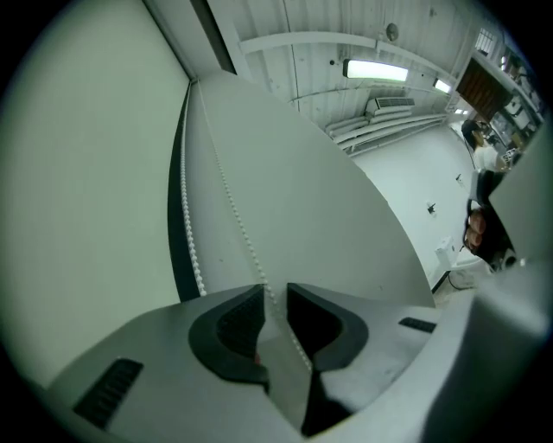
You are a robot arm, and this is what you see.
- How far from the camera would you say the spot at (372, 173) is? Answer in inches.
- around 68.8 inches
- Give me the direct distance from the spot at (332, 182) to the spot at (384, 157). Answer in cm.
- around 266.7 centimetres
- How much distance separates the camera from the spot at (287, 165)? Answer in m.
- around 0.147 metres
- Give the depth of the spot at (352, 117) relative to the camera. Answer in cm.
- around 156.8 centimetres
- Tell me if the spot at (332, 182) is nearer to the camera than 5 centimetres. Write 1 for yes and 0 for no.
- 0
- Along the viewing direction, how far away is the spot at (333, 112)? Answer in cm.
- around 142.2 centimetres
